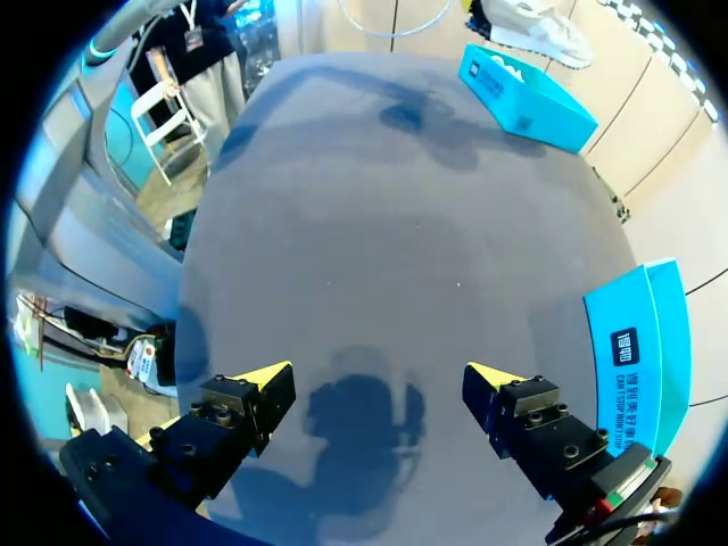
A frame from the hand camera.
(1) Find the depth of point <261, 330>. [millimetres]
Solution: I'd estimate 259 mm.
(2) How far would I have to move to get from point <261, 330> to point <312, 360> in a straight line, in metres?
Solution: Roughly 0.073 m.
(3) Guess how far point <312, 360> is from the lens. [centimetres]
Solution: It's roughly 25.3 cm from the lens.
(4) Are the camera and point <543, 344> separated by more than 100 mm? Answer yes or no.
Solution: yes
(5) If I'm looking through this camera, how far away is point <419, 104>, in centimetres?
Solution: Close to 44.4 cm.
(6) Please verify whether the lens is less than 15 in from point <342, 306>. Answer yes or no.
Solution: yes
